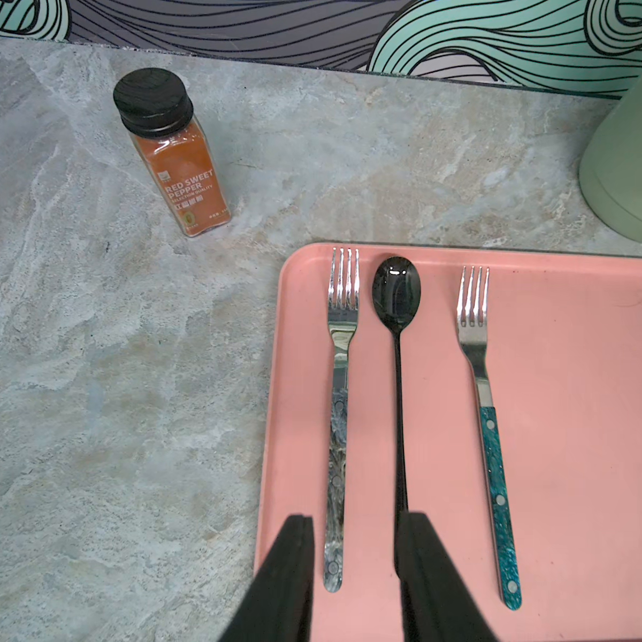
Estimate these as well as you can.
1. Which edge should a side-to-side scan start from, right or left, if the teal-handled fork at pixel (475, 311) is meant to come ahead of the grey-handled fork at pixel (343, 311)?
right
2. Name the side of the grey-handled fork at pixel (343, 311) where the teal-handled fork at pixel (475, 311) isn't, left or right.
left
